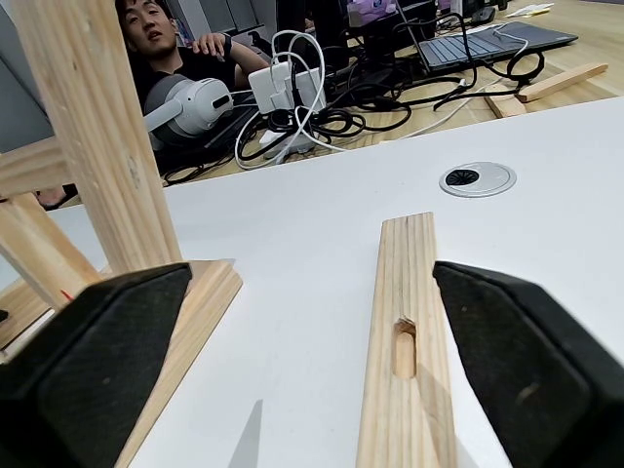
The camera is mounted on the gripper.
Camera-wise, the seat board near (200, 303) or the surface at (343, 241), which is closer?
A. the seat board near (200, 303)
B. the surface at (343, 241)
A
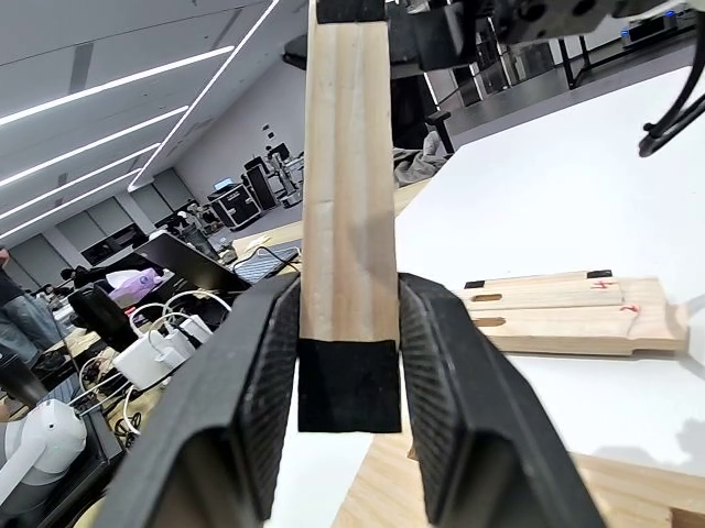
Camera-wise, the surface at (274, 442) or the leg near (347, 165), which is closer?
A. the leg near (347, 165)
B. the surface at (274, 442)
B
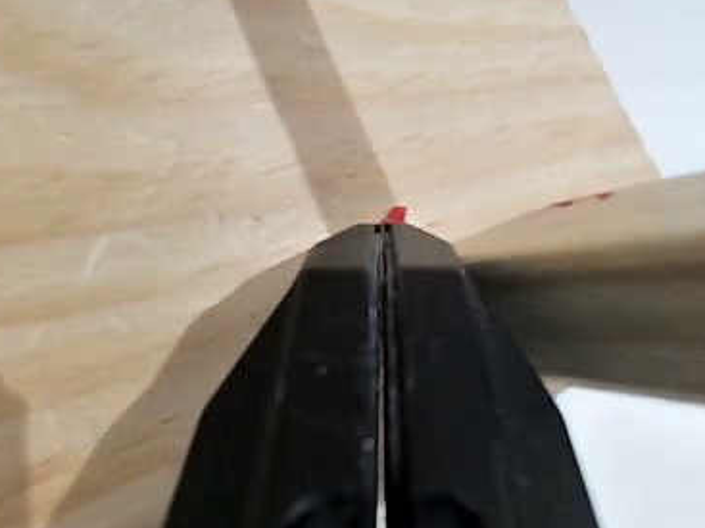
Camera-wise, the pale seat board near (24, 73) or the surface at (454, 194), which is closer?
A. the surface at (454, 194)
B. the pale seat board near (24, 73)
B
